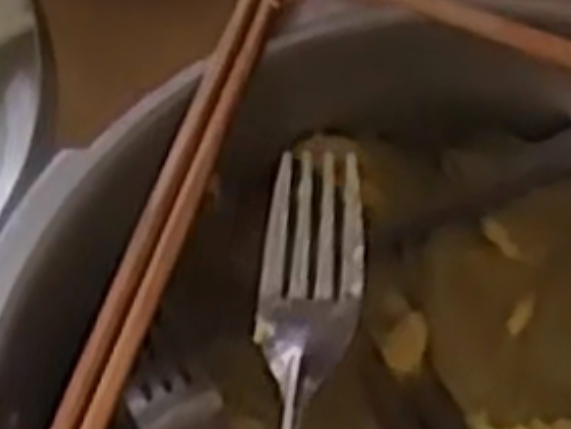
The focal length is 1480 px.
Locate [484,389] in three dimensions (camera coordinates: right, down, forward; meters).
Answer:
(0.058, 0.051, 0.425)

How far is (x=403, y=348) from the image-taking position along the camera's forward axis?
0.432 meters

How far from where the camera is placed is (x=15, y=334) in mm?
370

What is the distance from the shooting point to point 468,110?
472mm

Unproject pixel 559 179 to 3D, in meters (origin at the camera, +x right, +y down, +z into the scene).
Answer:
(0.084, -0.011, 0.449)

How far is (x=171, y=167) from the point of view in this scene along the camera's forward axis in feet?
1.241

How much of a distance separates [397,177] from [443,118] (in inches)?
1.11

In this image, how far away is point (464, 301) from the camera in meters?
0.432

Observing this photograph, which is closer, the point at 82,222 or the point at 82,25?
the point at 82,222

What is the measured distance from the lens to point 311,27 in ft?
1.333

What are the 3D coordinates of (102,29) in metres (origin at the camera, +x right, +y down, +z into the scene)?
(-0.071, -0.071, 0.573)

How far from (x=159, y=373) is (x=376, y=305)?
68 mm

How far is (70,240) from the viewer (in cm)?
38.0

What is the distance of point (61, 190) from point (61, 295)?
0.027m

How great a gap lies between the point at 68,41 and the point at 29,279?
0.204m

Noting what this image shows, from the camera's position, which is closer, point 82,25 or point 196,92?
point 196,92

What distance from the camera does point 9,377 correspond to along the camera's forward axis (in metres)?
0.368

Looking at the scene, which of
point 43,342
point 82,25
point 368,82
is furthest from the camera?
point 82,25

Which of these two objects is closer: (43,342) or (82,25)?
(43,342)

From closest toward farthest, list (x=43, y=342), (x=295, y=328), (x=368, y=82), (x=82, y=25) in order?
1. (x=295, y=328)
2. (x=43, y=342)
3. (x=368, y=82)
4. (x=82, y=25)

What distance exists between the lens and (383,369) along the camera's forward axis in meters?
0.431

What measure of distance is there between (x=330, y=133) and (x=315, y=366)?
0.139 meters

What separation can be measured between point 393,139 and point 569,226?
0.067m
